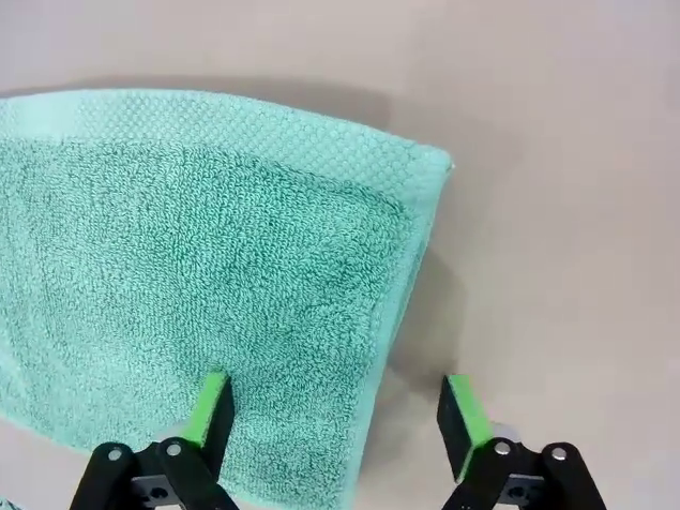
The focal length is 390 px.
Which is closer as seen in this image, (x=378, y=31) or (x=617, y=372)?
(x=378, y=31)

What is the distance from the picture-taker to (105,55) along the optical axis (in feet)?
0.33

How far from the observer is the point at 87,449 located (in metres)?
0.14

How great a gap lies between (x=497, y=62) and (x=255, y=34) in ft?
0.24

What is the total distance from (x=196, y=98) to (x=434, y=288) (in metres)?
0.10

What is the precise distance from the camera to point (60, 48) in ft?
0.33

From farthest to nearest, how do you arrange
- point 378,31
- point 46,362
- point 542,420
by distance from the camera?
point 542,420 > point 46,362 > point 378,31

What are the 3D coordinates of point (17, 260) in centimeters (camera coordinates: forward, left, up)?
(11.4, 12.6, -0.2)

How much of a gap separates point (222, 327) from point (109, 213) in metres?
0.05

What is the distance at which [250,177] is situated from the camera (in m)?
0.10

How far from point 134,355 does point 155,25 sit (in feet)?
0.38

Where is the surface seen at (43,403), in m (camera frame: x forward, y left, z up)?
(0.132, 0.138, -0.068)

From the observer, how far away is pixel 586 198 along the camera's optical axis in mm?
114

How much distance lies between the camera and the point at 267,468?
0.13 meters

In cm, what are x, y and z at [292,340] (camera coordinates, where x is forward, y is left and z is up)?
(12.7, 1.6, -2.8)

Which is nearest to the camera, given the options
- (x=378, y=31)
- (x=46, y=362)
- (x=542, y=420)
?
(x=378, y=31)

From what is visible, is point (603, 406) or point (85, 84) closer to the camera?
point (85, 84)

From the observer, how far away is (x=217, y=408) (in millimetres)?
109

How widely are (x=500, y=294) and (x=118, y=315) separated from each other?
135 millimetres

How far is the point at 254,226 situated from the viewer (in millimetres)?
109

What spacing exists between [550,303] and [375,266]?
0.07 metres

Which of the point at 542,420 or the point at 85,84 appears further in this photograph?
the point at 542,420

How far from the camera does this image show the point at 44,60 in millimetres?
100
